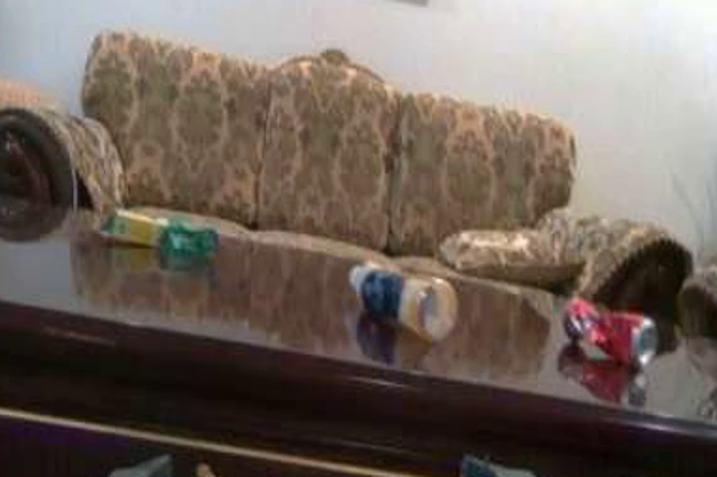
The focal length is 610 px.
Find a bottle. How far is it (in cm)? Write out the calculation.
Position in the image: (421, 302)
Endpoints: (393, 321), (412, 276)
Apparent span = sqrt((412 - 393)**2 + (321 - 276)**2) = 49 px
Real span ~ 6.7 cm
Distance from the camera = focal length * real span / apparent span = 610 * 6.7 / 49 = 83.4 cm
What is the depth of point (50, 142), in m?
1.895
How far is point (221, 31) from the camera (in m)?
2.775
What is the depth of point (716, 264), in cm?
178.3
